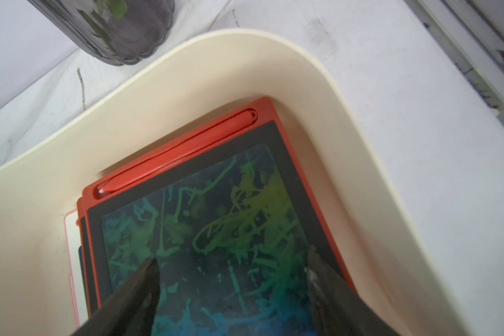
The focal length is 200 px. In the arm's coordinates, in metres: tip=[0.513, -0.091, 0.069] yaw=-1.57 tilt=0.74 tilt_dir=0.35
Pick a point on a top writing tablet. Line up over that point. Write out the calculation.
Top writing tablet: pixel (210, 241)
Where the gripper would land: (239, 259)
Gap right in the image ≈ -0.017 m
Gap up in the image ≈ 0.008 m
Image right, in the arm's axes = (cos(yaw), sin(yaw)) = (cos(-1.57), sin(-1.57)) = (0.001, -1.000)
Image up, in the arm's axes = (-sin(yaw), cos(yaw)) = (1.000, 0.001)
Move = gap right × image right + gap up × image up = -0.017 × (0.001, -1.000) + 0.008 × (1.000, 0.001) = (0.008, 0.017) m
Goal = tip + move = (0.513, -0.091) + (0.008, 0.017) = (0.521, -0.074) m
Length of the move = √(0.008² + 0.017²) = 0.019 m
Lined up to begin with (within 0.02 m)? 0.019 < 0.02, so yes
